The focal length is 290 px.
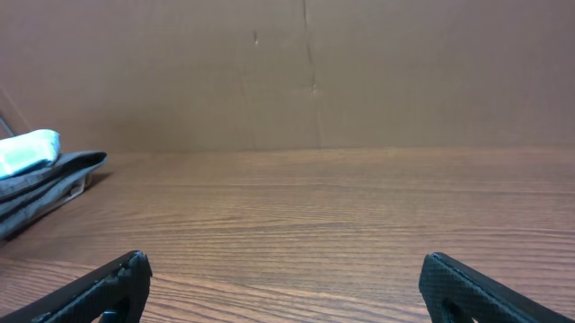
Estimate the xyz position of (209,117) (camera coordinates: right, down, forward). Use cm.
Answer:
(-17.2, -9.7, 66.8)

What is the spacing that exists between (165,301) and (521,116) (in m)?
0.64

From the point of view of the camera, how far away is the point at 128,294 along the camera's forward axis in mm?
83

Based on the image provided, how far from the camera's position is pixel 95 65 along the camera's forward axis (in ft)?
2.18

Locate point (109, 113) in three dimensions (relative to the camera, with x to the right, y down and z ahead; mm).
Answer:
(-440, -117, 725)

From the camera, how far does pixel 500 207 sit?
0.39m

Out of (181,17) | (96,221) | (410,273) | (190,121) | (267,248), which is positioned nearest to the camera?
(410,273)

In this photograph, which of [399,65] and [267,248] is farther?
[399,65]

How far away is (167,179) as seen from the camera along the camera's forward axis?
0.60 metres

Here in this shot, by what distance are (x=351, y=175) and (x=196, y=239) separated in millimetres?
282

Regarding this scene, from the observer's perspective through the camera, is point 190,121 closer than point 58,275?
No

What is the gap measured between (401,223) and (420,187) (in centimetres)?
10.4

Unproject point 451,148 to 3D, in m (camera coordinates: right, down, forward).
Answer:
(0.327, -0.023, 0.569)

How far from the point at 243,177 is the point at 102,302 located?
0.50 m

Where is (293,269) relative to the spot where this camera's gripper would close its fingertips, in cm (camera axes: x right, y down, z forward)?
(1.0, 9.3, 24.6)

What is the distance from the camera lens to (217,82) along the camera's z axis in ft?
2.04

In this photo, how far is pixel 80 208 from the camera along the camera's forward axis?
0.54m

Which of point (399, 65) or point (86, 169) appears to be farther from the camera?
point (86, 169)

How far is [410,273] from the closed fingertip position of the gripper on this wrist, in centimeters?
27.4

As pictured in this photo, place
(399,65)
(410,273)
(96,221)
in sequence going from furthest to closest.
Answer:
(399,65), (96,221), (410,273)

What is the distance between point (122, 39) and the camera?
2.035 feet

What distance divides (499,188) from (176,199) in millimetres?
525

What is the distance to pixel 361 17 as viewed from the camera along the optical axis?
0.51m

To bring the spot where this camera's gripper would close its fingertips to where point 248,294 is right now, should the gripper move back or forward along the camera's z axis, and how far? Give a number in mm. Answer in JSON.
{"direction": "forward", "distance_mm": 222}

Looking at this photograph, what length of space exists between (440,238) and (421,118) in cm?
28.4

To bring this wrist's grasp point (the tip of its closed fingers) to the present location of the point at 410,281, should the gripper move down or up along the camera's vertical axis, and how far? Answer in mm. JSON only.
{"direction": "down", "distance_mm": 93}

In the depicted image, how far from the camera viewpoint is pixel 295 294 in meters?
0.31
